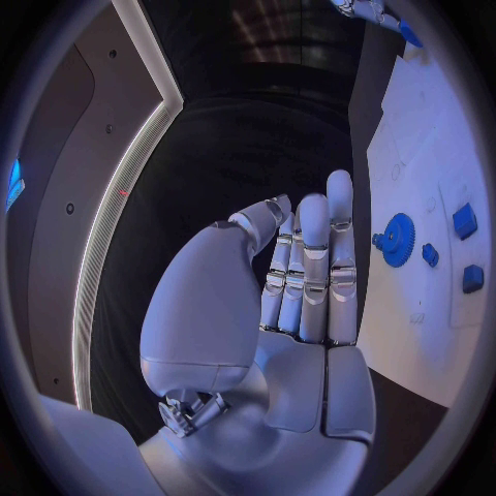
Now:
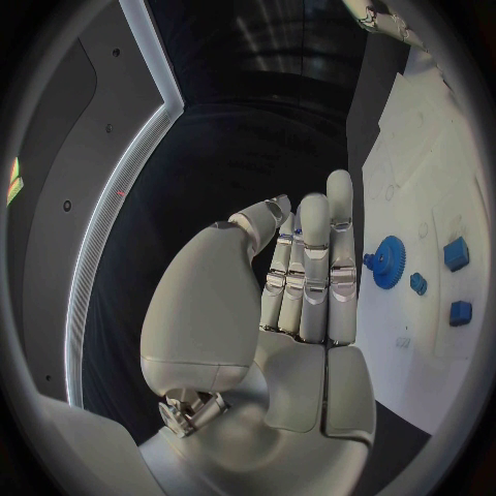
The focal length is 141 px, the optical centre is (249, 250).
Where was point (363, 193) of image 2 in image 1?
[368, 176]
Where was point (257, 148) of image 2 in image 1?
[259, 139]
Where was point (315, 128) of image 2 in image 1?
[317, 117]
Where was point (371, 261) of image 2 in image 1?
[380, 241]
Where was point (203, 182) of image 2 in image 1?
[205, 176]
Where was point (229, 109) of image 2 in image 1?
[229, 102]
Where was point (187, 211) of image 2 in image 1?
[191, 205]
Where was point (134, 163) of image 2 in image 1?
[136, 162]
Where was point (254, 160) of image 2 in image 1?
[256, 151]
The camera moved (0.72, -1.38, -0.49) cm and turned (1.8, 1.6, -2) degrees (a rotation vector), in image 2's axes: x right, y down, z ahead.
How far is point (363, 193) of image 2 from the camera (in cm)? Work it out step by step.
In image 1: (368, 176)
Lens distortion: too large to triangulate
Depth by eye ≈ 26.6 cm
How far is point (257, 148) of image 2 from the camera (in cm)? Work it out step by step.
In image 1: (259, 139)
Lens distortion: too large to triangulate
Depth by eye ≈ 82.1 cm
